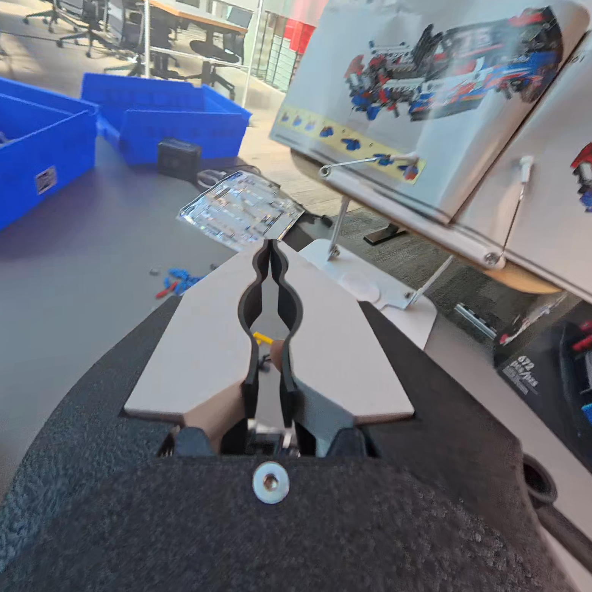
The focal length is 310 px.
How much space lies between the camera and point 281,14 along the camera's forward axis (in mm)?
4146

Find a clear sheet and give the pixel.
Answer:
[240, 208]

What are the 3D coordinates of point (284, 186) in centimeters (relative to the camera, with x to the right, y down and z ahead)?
(-9.0, -81.6, 217.4)

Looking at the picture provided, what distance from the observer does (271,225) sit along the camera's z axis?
0.519 m

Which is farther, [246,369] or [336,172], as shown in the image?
[336,172]

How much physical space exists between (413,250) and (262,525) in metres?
1.923

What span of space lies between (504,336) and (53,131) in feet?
2.261

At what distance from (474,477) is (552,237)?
1.043ft

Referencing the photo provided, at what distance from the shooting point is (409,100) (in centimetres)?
31.1

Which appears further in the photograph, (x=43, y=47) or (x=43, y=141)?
(x=43, y=47)

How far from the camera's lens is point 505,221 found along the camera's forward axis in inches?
11.65

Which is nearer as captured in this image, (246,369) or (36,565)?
(36,565)

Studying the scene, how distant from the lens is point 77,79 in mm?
2628

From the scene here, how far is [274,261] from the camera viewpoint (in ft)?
0.406

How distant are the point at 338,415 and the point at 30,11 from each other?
21.804ft

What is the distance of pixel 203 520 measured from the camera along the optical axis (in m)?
0.048

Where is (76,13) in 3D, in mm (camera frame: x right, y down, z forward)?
(-2476, -3195, 2979)

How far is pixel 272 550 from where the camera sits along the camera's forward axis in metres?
0.046

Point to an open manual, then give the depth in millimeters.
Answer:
(421, 90), 305 millimeters
